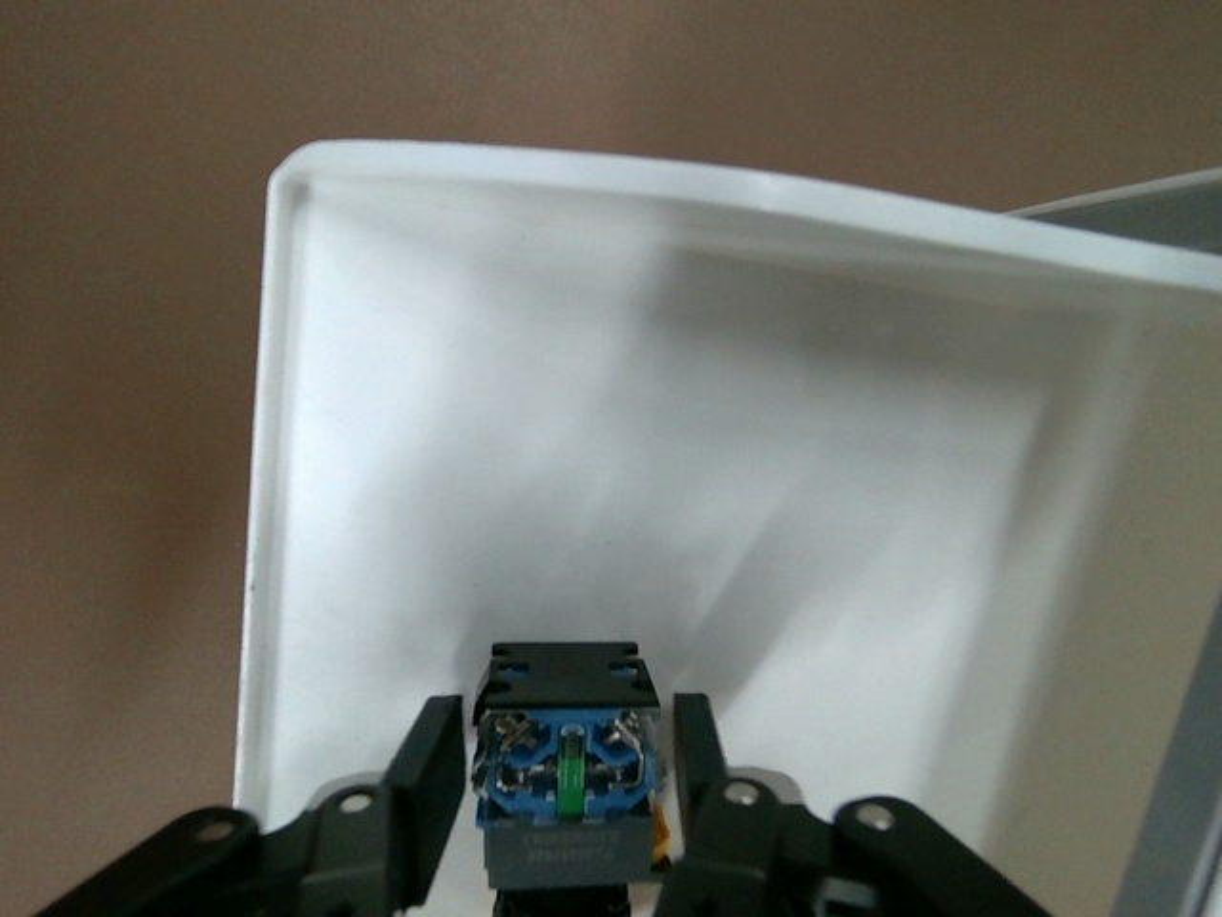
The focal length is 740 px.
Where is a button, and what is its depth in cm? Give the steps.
Location: (566, 767)
Edges: (570, 730), (570, 820)
Apparent span = 820 - 730 = 90 px
Physical span ~ 1.6 cm
Distance = focal length * physical span / apparent span = 740 * 1.6 / 90 = 13.2 cm
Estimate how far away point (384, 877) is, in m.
0.091
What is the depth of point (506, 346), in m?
0.147
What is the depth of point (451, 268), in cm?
13.9
